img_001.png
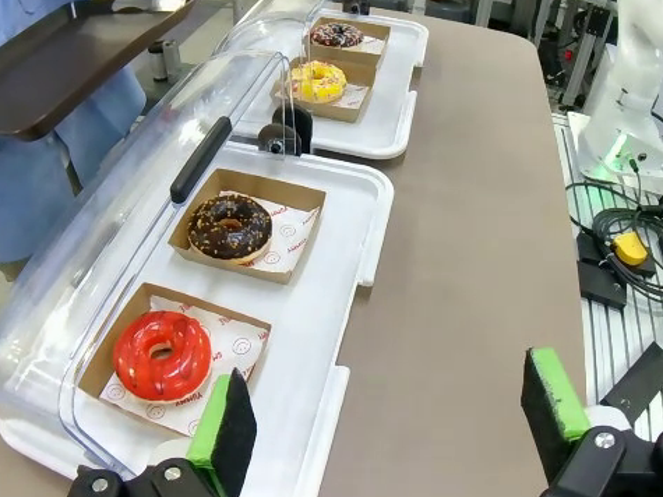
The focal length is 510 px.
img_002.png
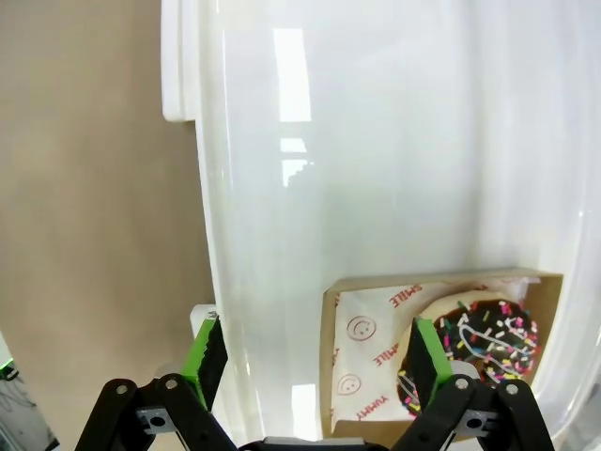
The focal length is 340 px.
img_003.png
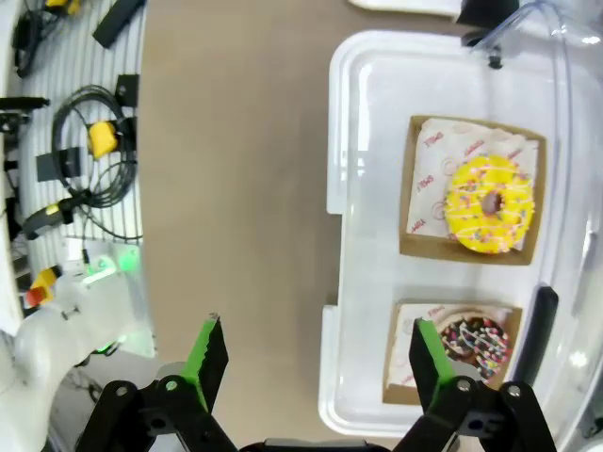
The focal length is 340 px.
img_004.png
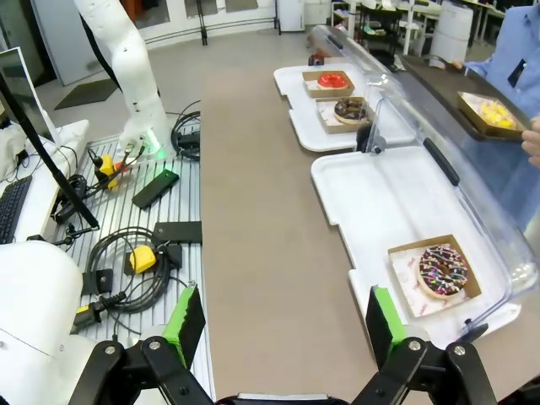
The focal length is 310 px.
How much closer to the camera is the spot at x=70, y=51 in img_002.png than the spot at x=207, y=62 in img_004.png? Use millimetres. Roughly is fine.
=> 3038
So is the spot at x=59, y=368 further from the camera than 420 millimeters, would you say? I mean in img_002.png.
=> No.
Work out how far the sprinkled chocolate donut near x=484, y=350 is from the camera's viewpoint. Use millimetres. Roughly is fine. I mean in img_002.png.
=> 161
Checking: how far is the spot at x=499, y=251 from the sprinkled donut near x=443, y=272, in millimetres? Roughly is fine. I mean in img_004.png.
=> 156
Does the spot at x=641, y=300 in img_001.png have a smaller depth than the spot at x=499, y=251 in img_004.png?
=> No.
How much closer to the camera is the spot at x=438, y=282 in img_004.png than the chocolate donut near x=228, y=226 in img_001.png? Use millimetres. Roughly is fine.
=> 125
